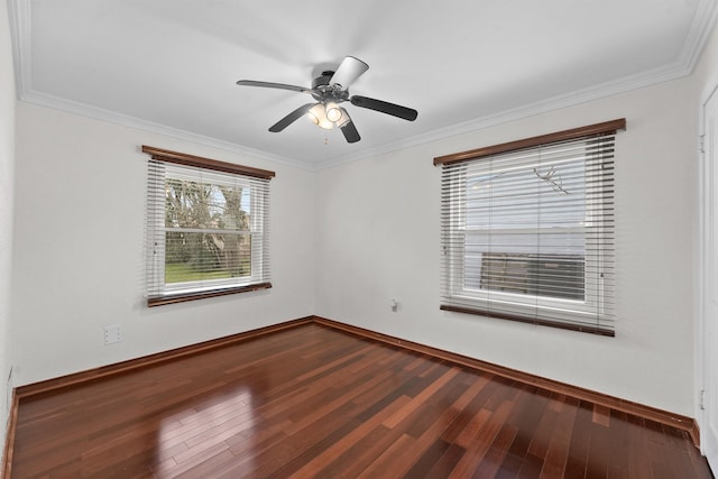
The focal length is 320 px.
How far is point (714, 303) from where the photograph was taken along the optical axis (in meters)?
1.67

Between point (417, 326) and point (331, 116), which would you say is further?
point (417, 326)

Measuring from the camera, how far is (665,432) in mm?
1989

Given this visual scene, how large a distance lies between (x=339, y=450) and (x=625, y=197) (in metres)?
2.58

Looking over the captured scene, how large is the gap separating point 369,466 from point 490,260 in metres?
2.02

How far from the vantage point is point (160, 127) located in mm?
3119

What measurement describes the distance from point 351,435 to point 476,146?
2.66 metres

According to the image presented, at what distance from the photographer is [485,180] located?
3.02 meters

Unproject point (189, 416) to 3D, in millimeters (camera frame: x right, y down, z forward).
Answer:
(-1146, 1195, 2129)

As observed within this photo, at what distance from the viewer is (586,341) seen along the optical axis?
2434 mm

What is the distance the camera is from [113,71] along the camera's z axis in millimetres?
2154

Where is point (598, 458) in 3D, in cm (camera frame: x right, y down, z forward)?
(134, 122, 176)

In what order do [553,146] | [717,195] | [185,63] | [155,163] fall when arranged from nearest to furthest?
[717,195]
[185,63]
[553,146]
[155,163]

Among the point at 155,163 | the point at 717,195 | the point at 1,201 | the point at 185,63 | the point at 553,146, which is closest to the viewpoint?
the point at 1,201

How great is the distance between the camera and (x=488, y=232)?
9.76 ft

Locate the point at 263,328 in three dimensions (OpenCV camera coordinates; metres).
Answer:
(-1.21, 1.12, 3.99)

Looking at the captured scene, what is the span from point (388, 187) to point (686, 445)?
10.1ft

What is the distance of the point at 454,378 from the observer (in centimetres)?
273

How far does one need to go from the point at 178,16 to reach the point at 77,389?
2.81 metres

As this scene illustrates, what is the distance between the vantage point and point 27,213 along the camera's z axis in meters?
2.42

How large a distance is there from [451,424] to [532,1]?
95.8 inches

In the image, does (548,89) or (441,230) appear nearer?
(548,89)
